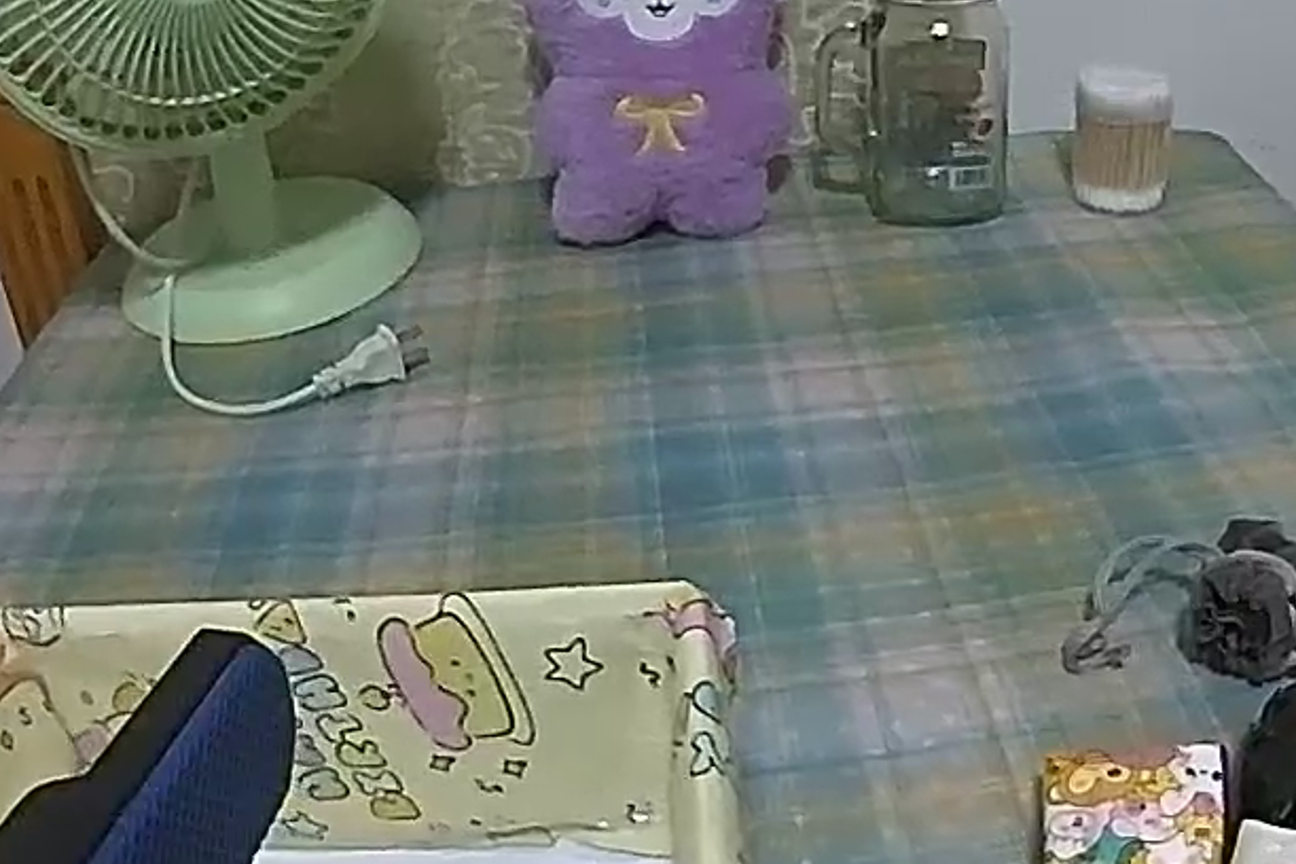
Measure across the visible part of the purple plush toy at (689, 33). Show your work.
True span ≈ 12.6 cm
Opposite edges: (539, 43), (773, 28)
Apparent span = sqrt((773 - 539)^2 + (43 - 28)^2) = 234 px
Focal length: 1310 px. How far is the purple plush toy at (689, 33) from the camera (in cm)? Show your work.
Depth = focal length * true span / apparent span = 1310 * 12.6 / 234 = 70.5 cm
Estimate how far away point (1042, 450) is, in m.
0.517
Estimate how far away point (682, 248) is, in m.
0.695
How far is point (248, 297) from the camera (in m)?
0.628
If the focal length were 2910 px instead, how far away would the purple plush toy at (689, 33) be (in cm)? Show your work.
Depth = focal length * true span / apparent span = 2910 * 12.6 / 234 = 156.7 cm
